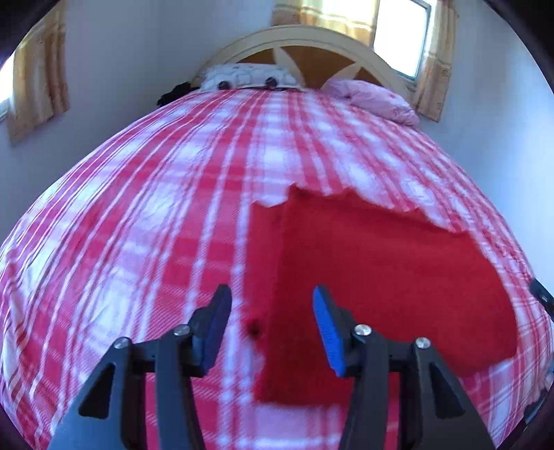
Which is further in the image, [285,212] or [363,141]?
[363,141]

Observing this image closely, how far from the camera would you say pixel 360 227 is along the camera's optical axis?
0.267 m

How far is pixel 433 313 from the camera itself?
0.608ft

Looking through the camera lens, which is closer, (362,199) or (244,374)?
(244,374)

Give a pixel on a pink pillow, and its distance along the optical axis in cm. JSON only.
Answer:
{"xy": [377, 100], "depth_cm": 94.6}

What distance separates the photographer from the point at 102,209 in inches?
9.61

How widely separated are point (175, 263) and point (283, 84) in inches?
48.12

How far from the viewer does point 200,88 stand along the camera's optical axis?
946mm

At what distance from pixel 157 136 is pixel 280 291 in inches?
18.74

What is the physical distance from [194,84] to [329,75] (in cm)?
106.1

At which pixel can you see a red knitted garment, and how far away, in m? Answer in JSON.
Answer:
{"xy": [381, 270], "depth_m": 0.223}

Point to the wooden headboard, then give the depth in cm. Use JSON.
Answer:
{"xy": [312, 55], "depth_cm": 111.6}

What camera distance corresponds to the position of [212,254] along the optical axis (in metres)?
0.224

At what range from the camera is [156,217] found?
251mm

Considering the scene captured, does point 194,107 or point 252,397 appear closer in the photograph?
point 252,397

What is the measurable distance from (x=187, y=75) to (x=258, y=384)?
1920mm

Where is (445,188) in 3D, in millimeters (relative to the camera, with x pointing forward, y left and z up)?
(448, -508, 140)

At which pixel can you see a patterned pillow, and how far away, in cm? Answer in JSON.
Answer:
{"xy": [249, 76], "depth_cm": 94.0}

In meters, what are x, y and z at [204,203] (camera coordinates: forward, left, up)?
(0.279, 0.091, 0.046)

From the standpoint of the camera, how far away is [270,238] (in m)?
0.236

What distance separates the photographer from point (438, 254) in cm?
25.3
